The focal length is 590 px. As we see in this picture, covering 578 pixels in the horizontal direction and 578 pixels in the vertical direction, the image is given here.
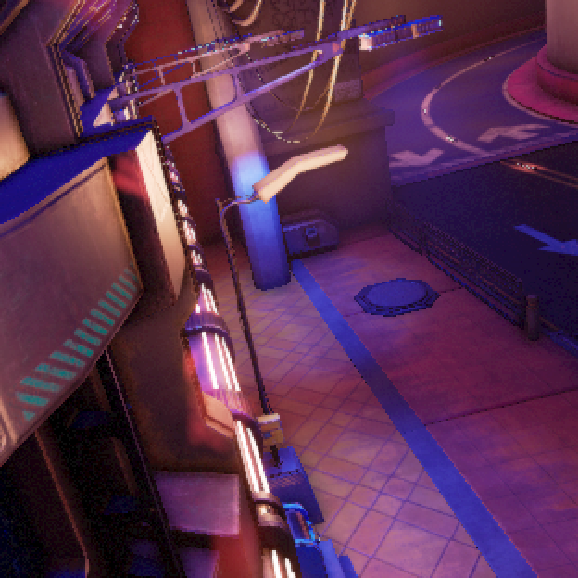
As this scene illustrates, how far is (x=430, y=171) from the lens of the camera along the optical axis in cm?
2841

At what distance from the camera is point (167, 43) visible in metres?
21.2

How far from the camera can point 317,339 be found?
1606cm

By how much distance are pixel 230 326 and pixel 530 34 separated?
57760 millimetres

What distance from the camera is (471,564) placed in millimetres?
9580

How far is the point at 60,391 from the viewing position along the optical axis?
1.93 metres

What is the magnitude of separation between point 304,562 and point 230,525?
5960 millimetres

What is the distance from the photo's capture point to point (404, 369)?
14324 millimetres

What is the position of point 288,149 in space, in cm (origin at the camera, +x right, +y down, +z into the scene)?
(-23, -492, 2105)

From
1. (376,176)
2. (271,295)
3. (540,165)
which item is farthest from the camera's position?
(540,165)

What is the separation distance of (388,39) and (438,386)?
9.20 meters

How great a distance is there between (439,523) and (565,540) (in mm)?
1702

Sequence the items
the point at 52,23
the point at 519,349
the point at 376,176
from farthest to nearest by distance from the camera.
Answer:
the point at 376,176
the point at 519,349
the point at 52,23

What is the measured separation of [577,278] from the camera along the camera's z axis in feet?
57.0

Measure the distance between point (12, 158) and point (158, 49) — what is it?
67.7 feet

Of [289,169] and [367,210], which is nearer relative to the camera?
[289,169]

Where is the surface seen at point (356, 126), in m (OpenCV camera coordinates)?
(2.10, -5.66, 21.36)

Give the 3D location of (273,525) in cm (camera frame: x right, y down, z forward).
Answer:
(-15, 164, 421)

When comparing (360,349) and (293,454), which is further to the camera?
(360,349)

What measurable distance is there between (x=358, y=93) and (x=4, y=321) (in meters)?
21.4

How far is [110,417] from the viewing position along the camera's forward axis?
9.10 ft

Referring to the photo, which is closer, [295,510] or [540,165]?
[295,510]

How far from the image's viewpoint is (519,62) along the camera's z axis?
49.8 meters
